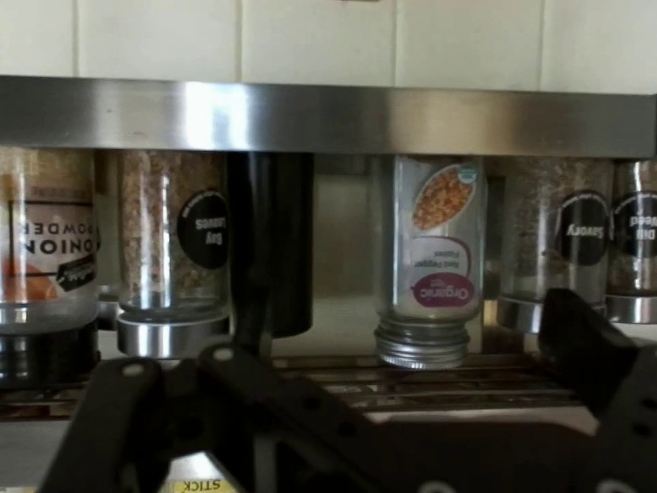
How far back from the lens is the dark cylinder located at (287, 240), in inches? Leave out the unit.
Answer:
8.2
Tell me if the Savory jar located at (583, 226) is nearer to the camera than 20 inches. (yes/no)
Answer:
Yes
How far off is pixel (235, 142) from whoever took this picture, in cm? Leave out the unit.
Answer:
18.1
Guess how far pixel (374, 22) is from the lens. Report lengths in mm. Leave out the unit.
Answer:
272
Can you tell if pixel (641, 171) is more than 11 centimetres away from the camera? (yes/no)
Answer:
Yes
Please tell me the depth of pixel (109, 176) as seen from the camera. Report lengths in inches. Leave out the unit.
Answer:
8.3
